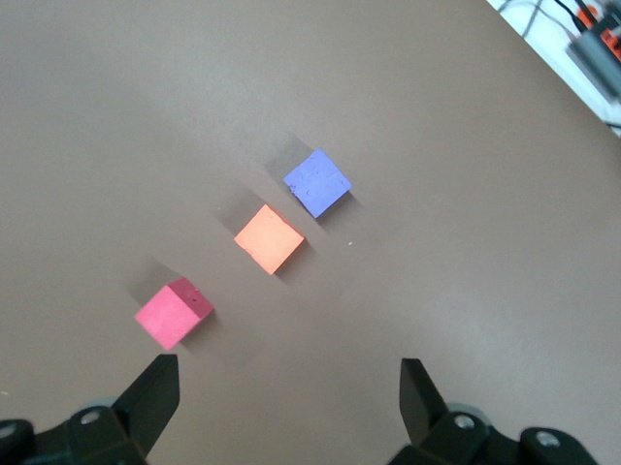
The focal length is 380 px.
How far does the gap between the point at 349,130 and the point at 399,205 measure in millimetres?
121

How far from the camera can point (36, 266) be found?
0.520 meters

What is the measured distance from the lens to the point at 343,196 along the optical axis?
50.8 cm

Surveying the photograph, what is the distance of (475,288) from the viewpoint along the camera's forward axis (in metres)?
0.511

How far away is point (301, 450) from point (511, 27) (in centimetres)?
64.3

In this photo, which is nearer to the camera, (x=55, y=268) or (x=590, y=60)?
(x=590, y=60)

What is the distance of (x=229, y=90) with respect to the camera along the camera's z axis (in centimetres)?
50.3

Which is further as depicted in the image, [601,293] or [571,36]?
[601,293]

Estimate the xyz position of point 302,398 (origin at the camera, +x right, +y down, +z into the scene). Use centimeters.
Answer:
(-1.6, 22.6, 52.2)

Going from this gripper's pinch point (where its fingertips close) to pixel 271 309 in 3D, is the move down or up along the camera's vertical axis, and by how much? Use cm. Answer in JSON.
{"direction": "down", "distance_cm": 3.8}

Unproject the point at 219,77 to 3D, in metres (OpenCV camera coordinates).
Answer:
(-0.126, -0.215, 0.502)

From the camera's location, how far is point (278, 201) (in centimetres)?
51.0

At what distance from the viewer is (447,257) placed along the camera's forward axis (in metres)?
0.510

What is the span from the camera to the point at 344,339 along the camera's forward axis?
20.38 inches

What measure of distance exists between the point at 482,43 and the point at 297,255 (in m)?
0.375

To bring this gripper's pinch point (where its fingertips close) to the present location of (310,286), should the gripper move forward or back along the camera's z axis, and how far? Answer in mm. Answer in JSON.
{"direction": "forward", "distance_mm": 351}

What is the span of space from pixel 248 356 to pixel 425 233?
29.6 centimetres

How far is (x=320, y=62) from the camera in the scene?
49.9cm

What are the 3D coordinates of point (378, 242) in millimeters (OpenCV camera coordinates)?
(88, 8, 510)

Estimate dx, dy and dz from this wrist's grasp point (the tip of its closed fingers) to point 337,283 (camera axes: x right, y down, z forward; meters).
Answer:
(0.043, 0.001, 0.350)

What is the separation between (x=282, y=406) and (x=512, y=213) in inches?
16.23

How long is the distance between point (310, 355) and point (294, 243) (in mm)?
170

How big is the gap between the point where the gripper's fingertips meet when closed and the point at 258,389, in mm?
395

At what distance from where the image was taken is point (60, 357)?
52.6cm

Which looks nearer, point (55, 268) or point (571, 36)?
point (571, 36)
